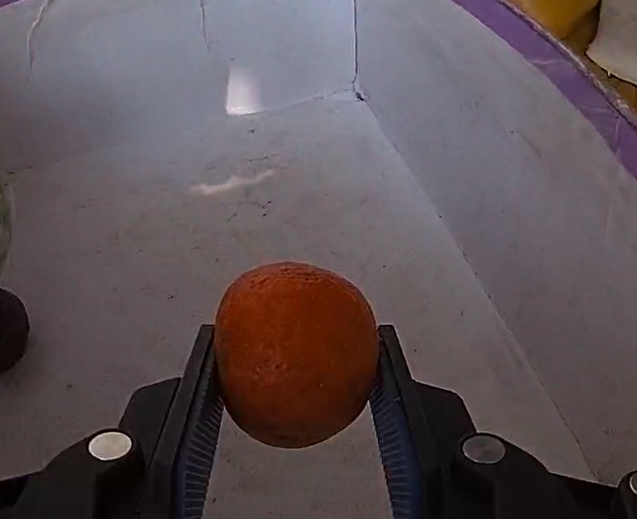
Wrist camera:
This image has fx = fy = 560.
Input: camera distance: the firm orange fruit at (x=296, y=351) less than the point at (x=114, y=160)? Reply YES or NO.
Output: YES
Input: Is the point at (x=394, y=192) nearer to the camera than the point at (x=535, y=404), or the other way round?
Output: the point at (x=535, y=404)
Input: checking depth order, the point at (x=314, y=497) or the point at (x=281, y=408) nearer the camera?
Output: the point at (x=281, y=408)
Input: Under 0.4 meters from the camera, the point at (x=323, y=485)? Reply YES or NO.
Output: YES
